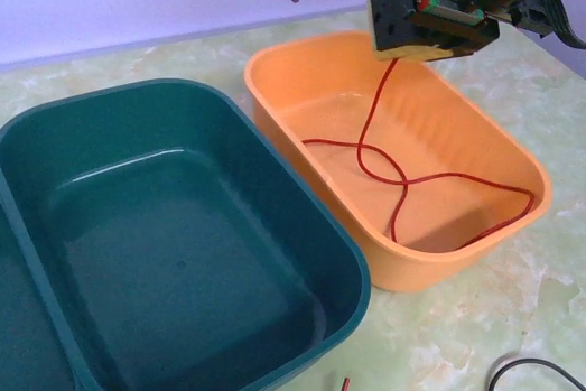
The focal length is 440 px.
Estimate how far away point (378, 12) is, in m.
0.269
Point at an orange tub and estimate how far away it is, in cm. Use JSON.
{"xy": [312, 86], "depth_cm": 41.8}
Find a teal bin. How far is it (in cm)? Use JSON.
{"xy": [200, 279], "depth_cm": 30.9}
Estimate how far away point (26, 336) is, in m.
0.271
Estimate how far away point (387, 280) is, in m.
0.307
